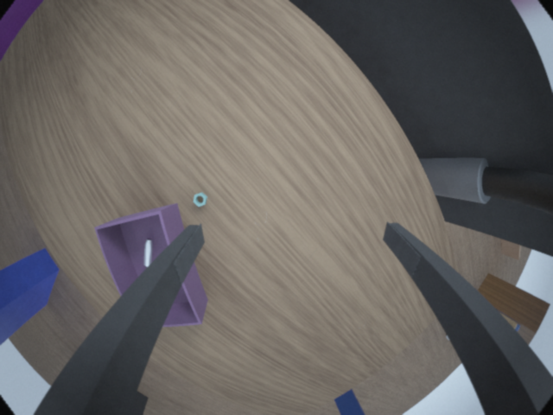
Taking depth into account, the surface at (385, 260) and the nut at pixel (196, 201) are 0.25 metres apart.
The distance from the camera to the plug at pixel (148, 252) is 0.20 metres.
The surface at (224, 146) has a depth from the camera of 0.20 metres.
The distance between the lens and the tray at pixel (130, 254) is 0.20 metres.
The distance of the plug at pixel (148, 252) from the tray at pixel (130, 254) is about 0.03 metres.
